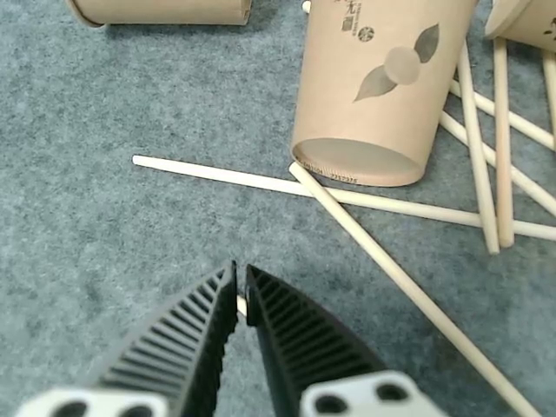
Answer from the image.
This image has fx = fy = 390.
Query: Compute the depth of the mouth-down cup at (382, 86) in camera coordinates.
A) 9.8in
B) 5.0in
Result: B)
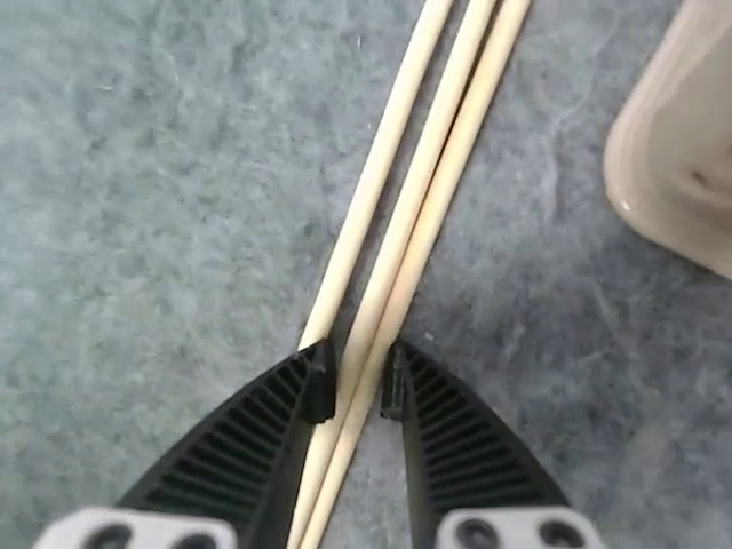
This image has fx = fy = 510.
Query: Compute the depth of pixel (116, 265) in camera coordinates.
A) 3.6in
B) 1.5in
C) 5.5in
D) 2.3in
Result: C)
